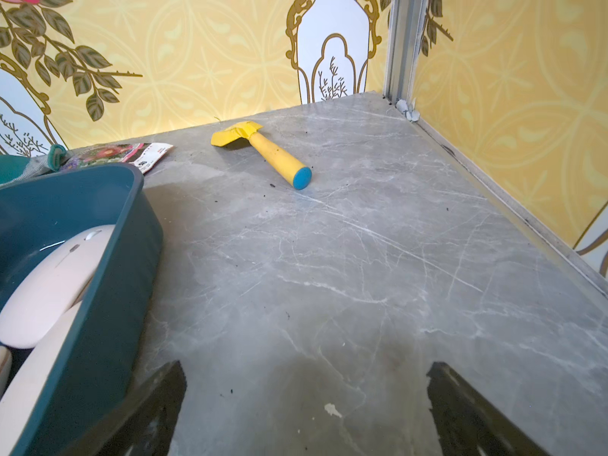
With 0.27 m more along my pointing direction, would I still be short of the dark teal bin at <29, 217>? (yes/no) No.
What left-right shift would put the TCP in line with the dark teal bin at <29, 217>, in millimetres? Left: 253 mm.
